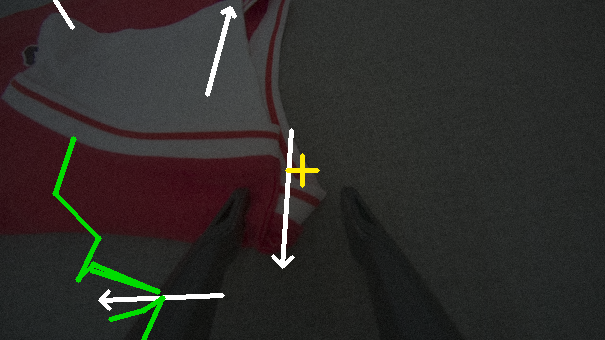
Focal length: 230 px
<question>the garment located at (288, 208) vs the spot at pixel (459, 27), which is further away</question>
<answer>the spot at pixel (459, 27)</answer>
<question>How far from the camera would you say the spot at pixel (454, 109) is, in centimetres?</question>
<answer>about 12cm</answer>
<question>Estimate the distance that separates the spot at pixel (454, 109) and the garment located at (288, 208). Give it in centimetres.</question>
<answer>about 10cm</answer>
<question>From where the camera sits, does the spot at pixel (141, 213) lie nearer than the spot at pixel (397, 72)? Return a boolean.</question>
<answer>true</answer>
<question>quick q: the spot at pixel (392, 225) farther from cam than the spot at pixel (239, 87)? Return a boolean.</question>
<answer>false</answer>
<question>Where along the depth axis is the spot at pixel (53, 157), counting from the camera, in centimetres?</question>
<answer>about 11cm</answer>
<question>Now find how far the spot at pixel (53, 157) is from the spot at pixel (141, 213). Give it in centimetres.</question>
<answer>about 6cm</answer>
